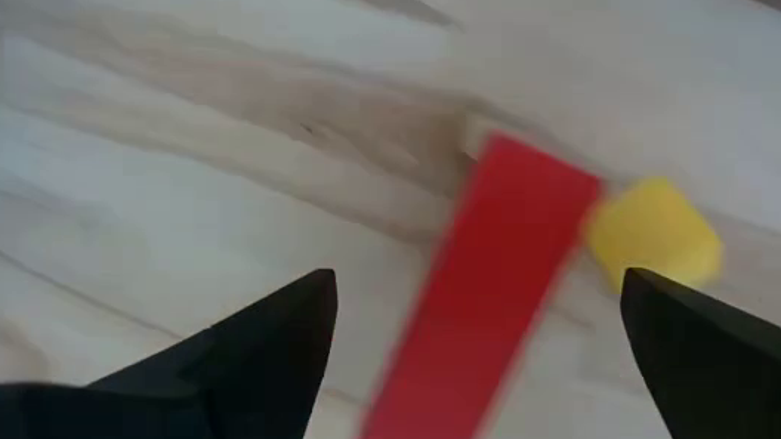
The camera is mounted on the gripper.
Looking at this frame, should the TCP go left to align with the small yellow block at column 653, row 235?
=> No
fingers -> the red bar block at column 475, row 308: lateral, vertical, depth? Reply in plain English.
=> 1 millimeter to the left, 7 millimeters down and 4 millimeters forward, relative to the hand.
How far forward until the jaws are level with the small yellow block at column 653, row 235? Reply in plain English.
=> Looks like 40 millimeters.
